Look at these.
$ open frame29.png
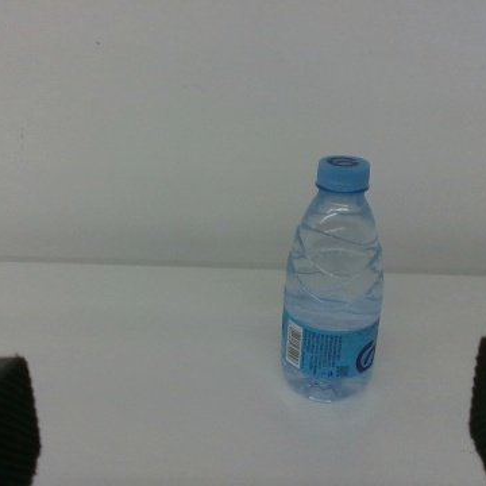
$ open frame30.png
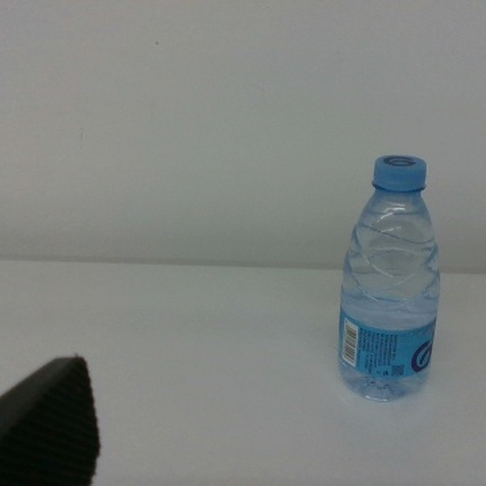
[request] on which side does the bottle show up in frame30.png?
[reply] Right.
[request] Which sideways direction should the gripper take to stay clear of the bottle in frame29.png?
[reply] Left.
